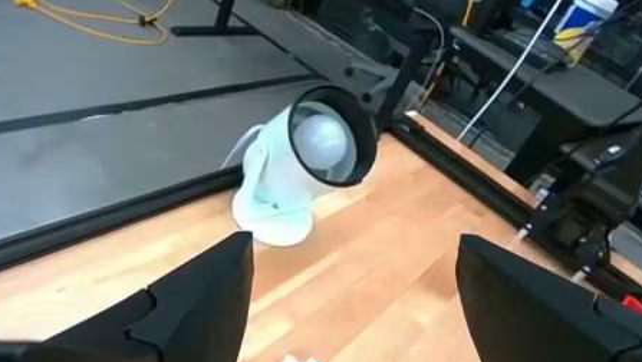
Prompt: Q: distance between the point at (331, 121) and the point at (388, 26)? (in meters) Reply in plain English.
Response: The distance of the point at (331, 121) from the point at (388, 26) is about 2.18 metres.

Prompt: Which object, the point at (331, 121) or the point at (388, 26), has more distance to the camera? Reply in plain English.
Response: Out of the point at (331, 121) and the point at (388, 26), the one further from the camera is the point at (388, 26).

Prompt: Is it the point at (7, 242) or the point at (358, 105) that's farther from the camera? Reply in plain English.
Response: Of the point at (7, 242) and the point at (358, 105), the one with the larger depth is the point at (358, 105).

Prompt: Seen from the camera, which is farther off, the point at (124, 138) or the point at (140, 95)? Reply in plain English.
Response: When the point at (124, 138) and the point at (140, 95) are compared by camera distance, the farther is the point at (140, 95).

Prompt: What depth does the camera see the point at (174, 137) at? (in meters) Reply in plain English.
Response: The point at (174, 137) is at a depth of 2.12 metres.

Prompt: I need the actual distance from the point at (124, 138) to the point at (140, 95), not the on-screen one. (in meters) Reply in plain English.
Response: Straight-line distance, the point at (124, 138) to the point at (140, 95): 0.39 metres.

